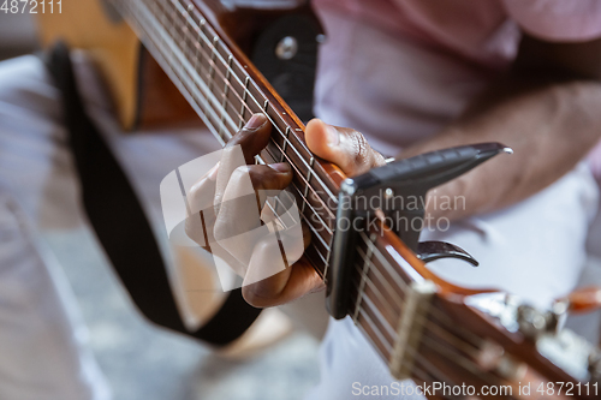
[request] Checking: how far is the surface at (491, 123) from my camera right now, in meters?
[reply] 0.393
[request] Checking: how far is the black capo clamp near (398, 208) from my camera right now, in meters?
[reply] 0.241
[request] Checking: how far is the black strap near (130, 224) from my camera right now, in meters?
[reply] 0.505
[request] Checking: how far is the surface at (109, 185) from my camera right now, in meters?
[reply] 0.491
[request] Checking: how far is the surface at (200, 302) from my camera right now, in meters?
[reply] 0.688
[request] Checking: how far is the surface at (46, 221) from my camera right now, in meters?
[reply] 0.508
